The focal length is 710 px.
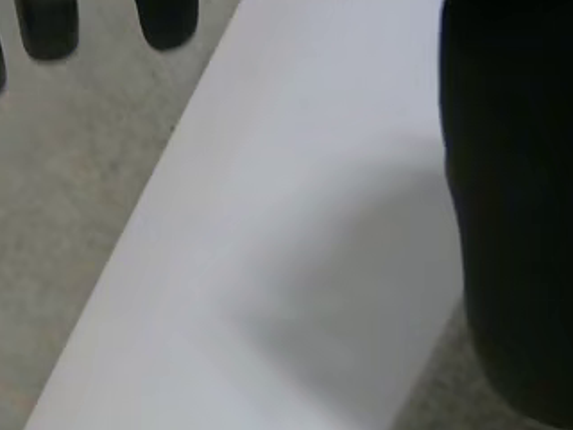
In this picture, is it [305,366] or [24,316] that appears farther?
[24,316]

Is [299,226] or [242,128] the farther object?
[242,128]

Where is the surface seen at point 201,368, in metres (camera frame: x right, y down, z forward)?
(-0.043, 0.077, 0.349)

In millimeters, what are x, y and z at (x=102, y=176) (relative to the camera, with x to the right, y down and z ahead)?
(-143, -30, 540)

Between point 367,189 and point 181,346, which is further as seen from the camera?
point 181,346

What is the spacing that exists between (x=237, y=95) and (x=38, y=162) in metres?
0.164

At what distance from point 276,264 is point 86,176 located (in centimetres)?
24.9

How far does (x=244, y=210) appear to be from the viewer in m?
0.396

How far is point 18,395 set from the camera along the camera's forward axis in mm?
537

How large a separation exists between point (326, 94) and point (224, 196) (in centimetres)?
8.5

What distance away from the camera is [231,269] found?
37.4cm

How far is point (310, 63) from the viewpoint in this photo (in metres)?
0.420

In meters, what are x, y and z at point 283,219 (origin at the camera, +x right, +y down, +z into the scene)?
(-0.002, 0.003, 0.361)

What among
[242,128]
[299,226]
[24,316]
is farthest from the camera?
[24,316]

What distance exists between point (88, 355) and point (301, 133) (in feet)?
0.733

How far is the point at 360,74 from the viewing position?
372 mm

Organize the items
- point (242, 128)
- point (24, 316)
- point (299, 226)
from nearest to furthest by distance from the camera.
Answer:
point (299, 226)
point (242, 128)
point (24, 316)

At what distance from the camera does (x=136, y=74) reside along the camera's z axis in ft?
1.769

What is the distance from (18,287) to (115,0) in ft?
0.751

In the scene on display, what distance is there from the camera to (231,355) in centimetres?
33.4

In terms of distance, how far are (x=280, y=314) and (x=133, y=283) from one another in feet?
0.595

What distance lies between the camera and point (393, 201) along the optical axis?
11.63 inches

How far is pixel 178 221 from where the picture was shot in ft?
1.511
